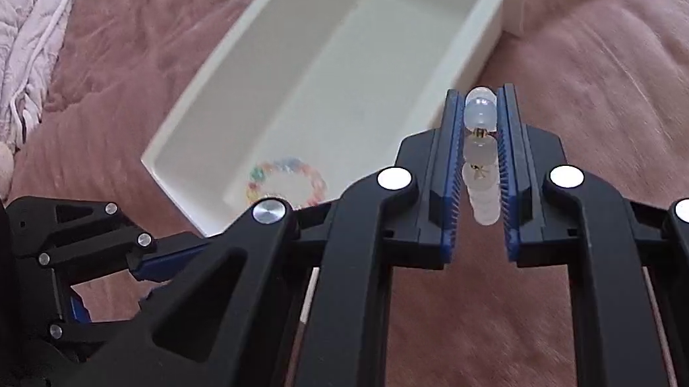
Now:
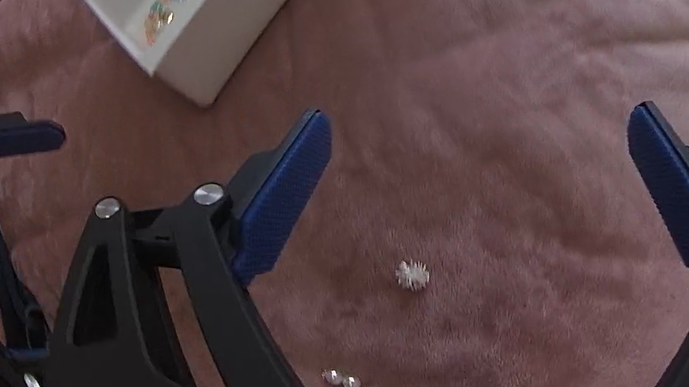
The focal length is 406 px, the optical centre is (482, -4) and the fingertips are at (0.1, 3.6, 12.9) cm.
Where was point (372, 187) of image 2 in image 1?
[546, 370]
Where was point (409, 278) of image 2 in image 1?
out of view
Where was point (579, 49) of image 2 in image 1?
out of view
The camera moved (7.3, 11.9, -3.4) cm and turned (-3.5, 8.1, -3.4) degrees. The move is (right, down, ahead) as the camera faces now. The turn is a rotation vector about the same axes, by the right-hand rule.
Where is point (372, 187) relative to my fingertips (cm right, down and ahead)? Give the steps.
Match in image 1: (546, 370)
Lens distortion: too large to triangulate
Depth by eye ≈ 23.9 cm
Right of the camera ≈ -7.3 cm
Down from the camera ≈ 12.6 cm
From the fingertips = (right, down, depth) - fingertips = (-7.3, 12.6, 23.9) - (0.1, 3.6, 12.9) = (-7.4, 9.0, 11.0) cm
Between the fingers? no
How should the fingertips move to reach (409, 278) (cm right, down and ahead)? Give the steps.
Match in image 1: out of view, so can't triangulate
Depth by eye ≈ 20.4 cm
Right of the camera ≈ -4.5 cm
Down from the camera ≈ 17.5 cm
From the fingertips = (right, down, depth) - fingertips = (-4.5, 17.5, 20.4) - (0.1, 3.6, 12.9) = (-4.6, 13.9, 7.5) cm
Between the fingers? no
